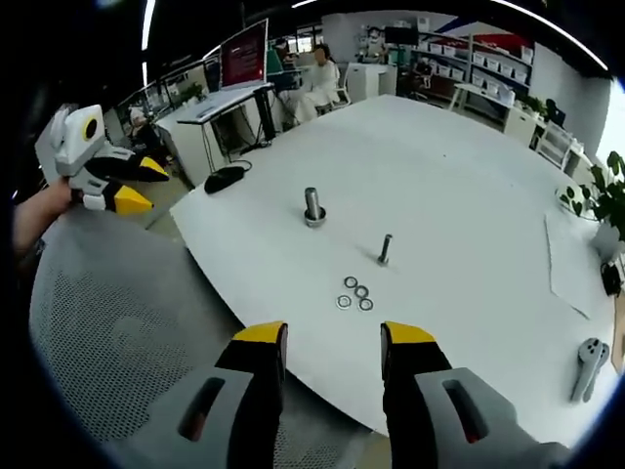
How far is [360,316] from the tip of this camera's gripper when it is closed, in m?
0.131

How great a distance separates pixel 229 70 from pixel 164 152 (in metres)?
2.984

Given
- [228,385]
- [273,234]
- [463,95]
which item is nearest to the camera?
[228,385]

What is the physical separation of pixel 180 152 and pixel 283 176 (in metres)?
1.919

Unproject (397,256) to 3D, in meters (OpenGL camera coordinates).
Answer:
(0.107, -0.033, -0.295)

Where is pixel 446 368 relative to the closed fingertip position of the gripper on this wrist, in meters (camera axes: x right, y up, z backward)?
(0.032, 0.007, 0.075)

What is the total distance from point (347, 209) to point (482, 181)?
372 millimetres

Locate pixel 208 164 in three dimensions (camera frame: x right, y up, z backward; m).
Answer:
(-1.268, 0.754, -1.872)

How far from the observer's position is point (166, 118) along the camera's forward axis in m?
2.152

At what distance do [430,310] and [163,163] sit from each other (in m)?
3.724

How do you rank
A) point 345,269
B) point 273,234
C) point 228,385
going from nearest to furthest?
1. point 228,385
2. point 345,269
3. point 273,234

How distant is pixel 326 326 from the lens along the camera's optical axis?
24.0 centimetres

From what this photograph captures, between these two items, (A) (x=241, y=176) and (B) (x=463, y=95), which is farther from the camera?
(B) (x=463, y=95)

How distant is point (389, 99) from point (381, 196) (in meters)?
0.847

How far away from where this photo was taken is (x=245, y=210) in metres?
0.395

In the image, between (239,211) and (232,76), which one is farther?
(232,76)

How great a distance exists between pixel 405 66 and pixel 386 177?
14.044ft

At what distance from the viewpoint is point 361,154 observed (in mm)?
489

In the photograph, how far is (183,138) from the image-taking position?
152.6 centimetres

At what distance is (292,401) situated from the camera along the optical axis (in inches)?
7.24

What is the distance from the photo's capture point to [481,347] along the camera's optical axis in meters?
0.186

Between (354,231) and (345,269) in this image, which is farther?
(354,231)

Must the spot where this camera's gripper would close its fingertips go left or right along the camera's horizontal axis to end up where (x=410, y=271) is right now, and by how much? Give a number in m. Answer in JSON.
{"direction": "right", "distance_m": 0.110}

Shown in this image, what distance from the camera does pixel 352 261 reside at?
11.74 inches

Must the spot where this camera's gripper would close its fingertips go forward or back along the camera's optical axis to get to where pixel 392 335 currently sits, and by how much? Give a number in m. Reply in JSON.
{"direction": "back", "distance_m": 0.044}

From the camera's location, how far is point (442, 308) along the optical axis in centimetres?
23.5

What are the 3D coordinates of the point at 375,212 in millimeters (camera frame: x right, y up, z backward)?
(87, 39, -356)
